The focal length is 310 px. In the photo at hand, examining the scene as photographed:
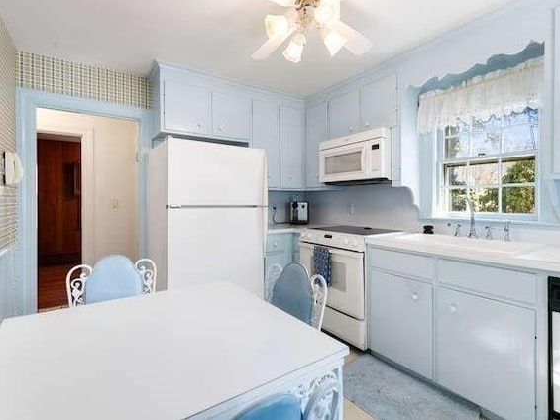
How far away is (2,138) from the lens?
6.79 ft

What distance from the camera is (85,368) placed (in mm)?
854

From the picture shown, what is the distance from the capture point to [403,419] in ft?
5.51

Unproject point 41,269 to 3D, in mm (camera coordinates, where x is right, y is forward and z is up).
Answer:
(-4204, 5519, -1058)

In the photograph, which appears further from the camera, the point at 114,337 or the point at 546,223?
the point at 546,223

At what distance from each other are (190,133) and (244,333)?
2.22 m

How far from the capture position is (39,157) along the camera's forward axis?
590 cm

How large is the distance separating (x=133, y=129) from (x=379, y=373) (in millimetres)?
3894

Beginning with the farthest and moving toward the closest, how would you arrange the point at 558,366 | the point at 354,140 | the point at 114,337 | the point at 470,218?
the point at 354,140
the point at 470,218
the point at 558,366
the point at 114,337

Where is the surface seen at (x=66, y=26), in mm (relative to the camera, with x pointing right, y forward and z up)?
(-1440, 2114, 1243)

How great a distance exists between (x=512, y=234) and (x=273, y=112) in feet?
8.05

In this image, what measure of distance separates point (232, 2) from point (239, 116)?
138cm

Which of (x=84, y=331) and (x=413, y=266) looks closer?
(x=84, y=331)

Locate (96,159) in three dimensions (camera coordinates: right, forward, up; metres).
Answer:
(-2.30, 3.93, 0.63)

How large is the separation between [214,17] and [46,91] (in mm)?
1659

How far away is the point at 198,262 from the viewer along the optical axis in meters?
2.39

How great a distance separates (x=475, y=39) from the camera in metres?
2.01

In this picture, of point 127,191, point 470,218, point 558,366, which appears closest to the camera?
point 558,366

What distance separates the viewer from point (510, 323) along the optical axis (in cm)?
156

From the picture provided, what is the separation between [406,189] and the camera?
276cm

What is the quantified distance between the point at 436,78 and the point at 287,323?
7.05ft

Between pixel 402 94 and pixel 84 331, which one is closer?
pixel 84 331

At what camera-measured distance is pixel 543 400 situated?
4.75ft
